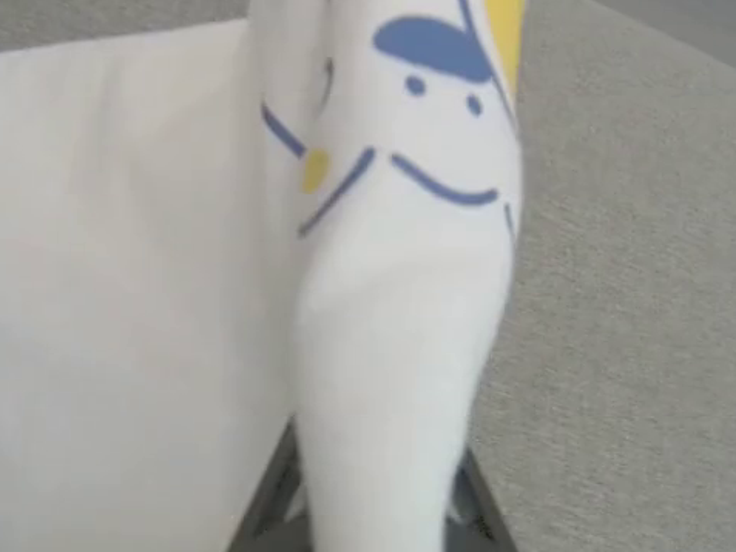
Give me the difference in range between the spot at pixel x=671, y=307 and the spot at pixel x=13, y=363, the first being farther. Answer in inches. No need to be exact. approximately 4 in
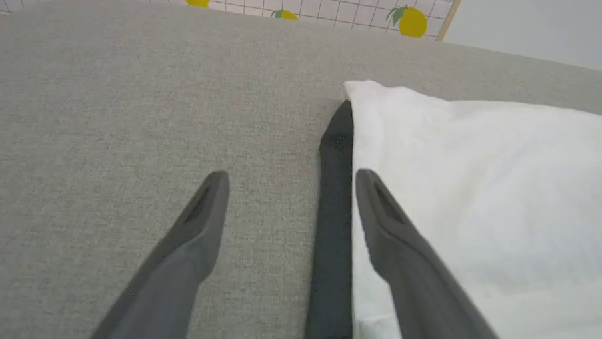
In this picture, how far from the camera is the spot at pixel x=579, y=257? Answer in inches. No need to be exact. approximately 7 in
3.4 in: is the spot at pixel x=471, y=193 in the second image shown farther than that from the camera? yes
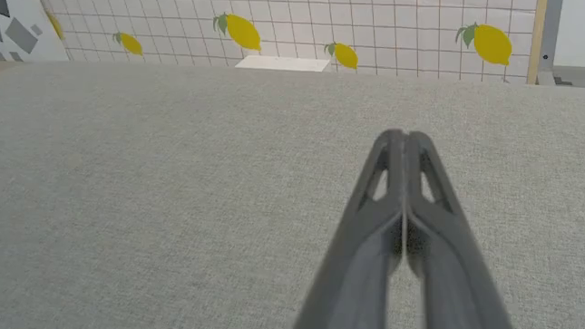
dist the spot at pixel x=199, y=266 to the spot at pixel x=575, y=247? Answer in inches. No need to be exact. approximately 9 in
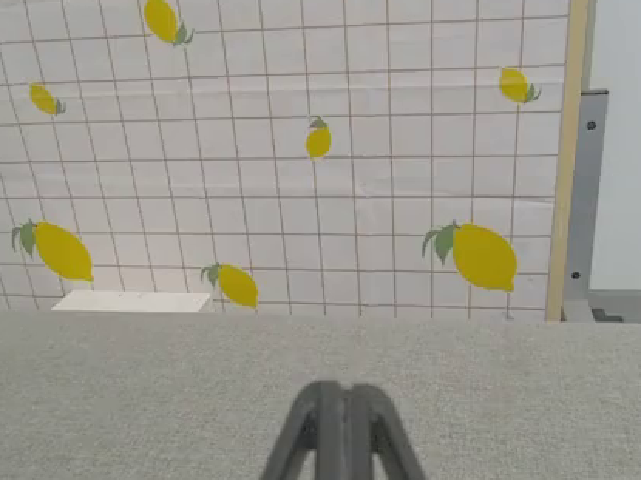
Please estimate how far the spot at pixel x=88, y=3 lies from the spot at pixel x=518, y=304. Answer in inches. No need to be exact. approximately 26 in
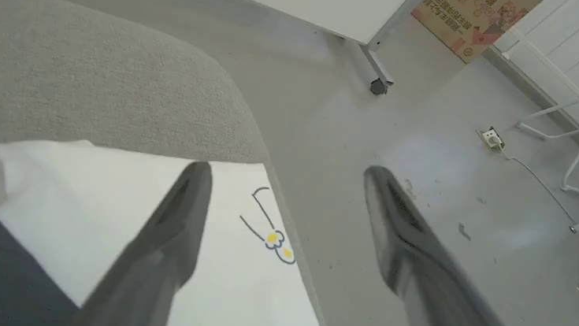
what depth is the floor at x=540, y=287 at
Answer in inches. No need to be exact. approximately 50 in
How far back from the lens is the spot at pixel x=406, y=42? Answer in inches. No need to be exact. approximately 77 in
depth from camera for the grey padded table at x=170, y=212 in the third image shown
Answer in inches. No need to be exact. approximately 13 in
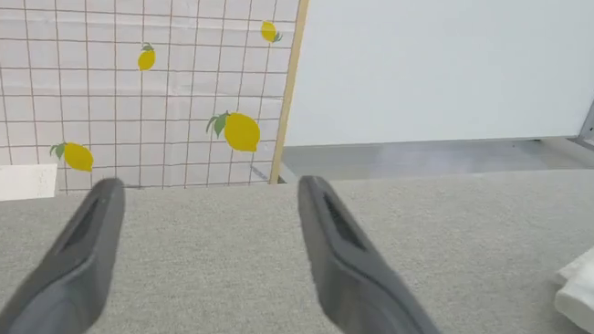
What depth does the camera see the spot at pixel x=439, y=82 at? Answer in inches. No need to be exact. approximately 53 in
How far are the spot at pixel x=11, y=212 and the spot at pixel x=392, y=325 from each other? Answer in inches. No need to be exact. approximately 13 in
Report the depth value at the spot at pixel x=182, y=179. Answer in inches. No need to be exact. approximately 37 in
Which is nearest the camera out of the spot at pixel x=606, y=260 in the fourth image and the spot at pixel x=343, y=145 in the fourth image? the spot at pixel x=343, y=145 in the fourth image
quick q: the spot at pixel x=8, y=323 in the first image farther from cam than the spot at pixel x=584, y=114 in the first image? no
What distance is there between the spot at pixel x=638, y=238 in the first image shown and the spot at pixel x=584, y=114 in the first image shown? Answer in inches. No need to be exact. approximately 2 in
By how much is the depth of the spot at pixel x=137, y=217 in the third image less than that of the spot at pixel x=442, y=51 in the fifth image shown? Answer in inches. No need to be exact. 75 in
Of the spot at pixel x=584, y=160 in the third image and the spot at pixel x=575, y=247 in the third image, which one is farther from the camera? the spot at pixel x=584, y=160 in the third image
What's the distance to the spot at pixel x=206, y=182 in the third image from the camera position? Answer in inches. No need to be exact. approximately 14 in
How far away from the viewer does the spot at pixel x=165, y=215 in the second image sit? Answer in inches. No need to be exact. approximately 7 in
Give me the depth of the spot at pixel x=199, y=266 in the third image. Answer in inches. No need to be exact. approximately 12 in
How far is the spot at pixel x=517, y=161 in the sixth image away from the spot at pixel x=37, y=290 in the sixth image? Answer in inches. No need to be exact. approximately 69 in
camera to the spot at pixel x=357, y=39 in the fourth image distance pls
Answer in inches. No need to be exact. approximately 36 in
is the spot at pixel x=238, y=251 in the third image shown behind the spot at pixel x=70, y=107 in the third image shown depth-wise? no
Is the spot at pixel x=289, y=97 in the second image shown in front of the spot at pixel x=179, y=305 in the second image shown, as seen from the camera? no
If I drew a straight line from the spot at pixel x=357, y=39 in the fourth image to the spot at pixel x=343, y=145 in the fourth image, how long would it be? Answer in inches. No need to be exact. approximately 5 in
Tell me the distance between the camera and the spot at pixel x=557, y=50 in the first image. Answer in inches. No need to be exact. approximately 12 in
